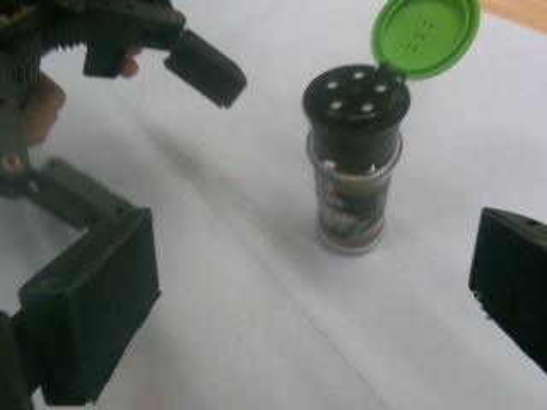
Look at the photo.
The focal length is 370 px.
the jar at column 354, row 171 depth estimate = 15.3 cm
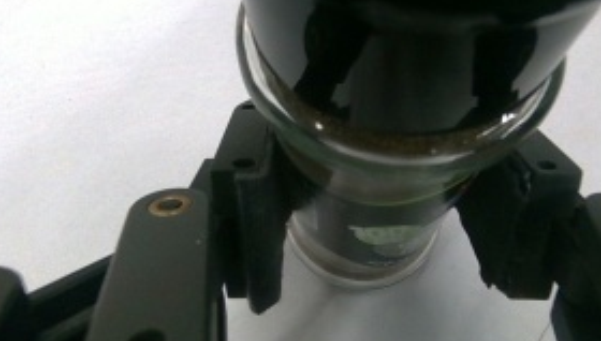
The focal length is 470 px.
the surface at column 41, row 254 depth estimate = 13.0 cm
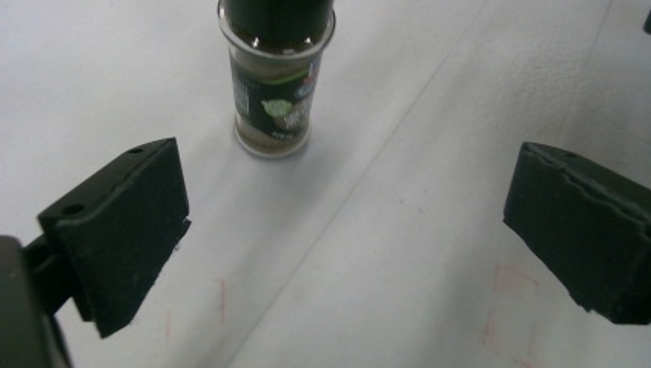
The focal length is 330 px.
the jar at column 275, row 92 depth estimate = 13.0 cm
